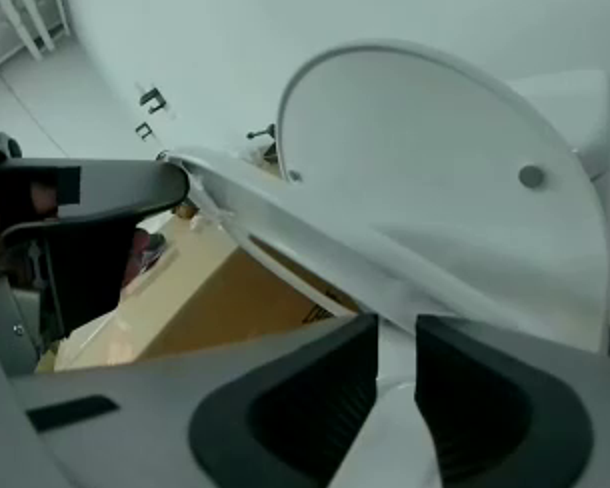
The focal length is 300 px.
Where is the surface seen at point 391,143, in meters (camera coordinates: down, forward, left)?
(-0.072, 0.204, -0.061)

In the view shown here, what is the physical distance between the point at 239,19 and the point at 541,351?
2.418 ft

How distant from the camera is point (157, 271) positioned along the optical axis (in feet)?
2.322

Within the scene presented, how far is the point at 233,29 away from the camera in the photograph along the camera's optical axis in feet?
1.956

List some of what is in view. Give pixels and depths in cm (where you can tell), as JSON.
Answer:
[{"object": "lid", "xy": [431, 145], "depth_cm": 17.5}, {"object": "seat", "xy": [349, 239]}]

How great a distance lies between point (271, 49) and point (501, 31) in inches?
18.58

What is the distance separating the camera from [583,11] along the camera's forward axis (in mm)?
152

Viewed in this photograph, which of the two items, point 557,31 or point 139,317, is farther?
point 139,317

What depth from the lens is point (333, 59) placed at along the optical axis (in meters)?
0.188

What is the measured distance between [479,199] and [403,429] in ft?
1.640

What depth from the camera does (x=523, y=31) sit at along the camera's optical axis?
0.704 feet

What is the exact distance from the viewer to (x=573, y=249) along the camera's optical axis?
5.54 inches

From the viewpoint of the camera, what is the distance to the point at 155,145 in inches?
103.09

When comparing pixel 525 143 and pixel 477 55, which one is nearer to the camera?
pixel 525 143

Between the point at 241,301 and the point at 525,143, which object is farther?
the point at 241,301

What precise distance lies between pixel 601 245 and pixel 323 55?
0.225m

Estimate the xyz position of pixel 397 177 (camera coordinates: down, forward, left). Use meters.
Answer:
(-0.051, 0.225, -0.071)

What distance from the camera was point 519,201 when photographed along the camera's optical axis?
151 millimetres
